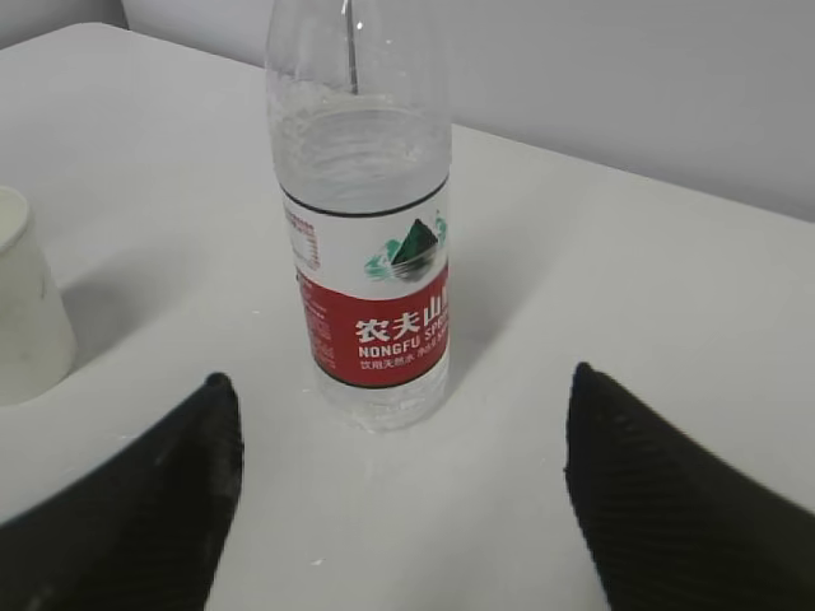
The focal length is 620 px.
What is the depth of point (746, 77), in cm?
40.1
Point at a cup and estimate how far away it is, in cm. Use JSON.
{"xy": [38, 343], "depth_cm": 30.5}
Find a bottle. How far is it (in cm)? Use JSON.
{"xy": [354, 66], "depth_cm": 19.0}
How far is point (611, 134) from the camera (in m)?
0.475
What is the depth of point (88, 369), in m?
0.331
